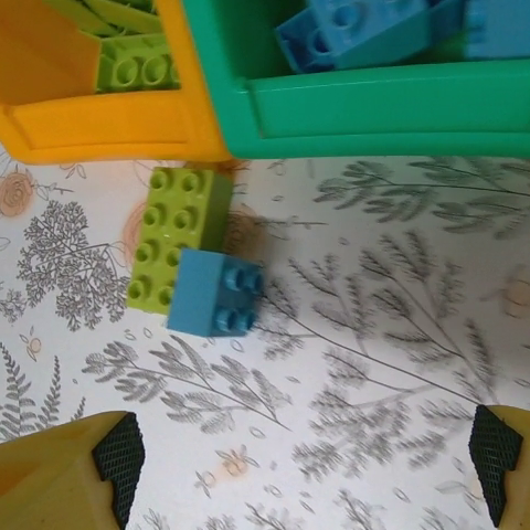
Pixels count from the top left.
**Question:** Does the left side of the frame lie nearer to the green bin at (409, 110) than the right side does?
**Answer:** no

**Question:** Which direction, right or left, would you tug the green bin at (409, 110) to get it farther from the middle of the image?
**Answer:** right

